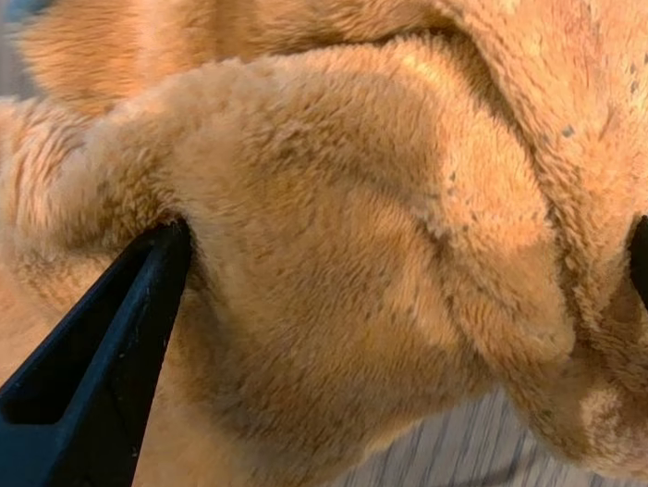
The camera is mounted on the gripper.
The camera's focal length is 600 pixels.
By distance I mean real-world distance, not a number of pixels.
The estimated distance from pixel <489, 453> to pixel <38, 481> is 5 inches.
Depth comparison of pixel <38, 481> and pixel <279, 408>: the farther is pixel <279, 408>.
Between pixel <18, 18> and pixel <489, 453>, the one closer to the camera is pixel <18, 18>.
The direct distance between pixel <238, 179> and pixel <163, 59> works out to 1 inch.
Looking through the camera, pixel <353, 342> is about 5 inches away.
